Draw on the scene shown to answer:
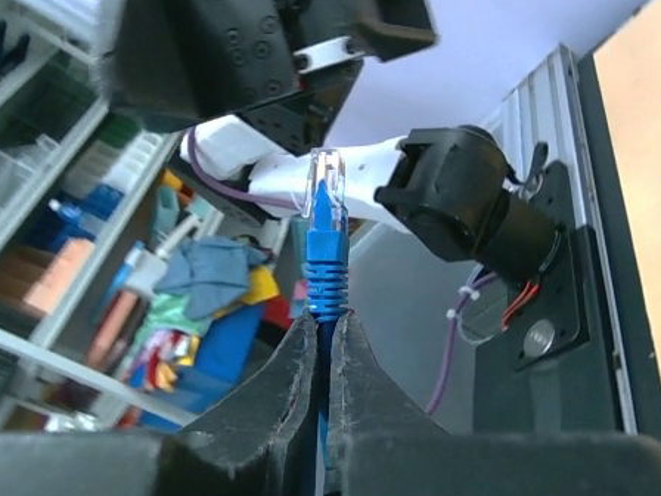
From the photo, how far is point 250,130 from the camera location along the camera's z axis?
1.506ft

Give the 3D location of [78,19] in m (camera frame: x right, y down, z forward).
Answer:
(-0.299, -0.271, 0.701)

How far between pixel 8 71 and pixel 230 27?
2376 millimetres

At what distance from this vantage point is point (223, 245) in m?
1.851

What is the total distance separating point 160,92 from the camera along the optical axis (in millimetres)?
188

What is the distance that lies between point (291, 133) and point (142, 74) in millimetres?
196

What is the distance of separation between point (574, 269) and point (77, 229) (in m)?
1.920

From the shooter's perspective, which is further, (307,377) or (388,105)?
(388,105)

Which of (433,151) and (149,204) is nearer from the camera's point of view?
(433,151)

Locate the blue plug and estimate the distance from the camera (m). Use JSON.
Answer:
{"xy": [326, 210], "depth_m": 0.143}

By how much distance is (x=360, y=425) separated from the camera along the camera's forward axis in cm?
7.9

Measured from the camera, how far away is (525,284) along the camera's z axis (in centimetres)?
46.0

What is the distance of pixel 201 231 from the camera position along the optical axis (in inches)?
88.23

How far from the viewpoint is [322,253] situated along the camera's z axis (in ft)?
0.463

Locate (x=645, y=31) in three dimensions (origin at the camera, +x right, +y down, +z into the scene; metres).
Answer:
(0.276, -0.189, 0.497)

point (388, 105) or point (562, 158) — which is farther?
point (388, 105)

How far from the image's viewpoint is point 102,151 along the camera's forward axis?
2292mm

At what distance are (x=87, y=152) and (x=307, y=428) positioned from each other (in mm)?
2389
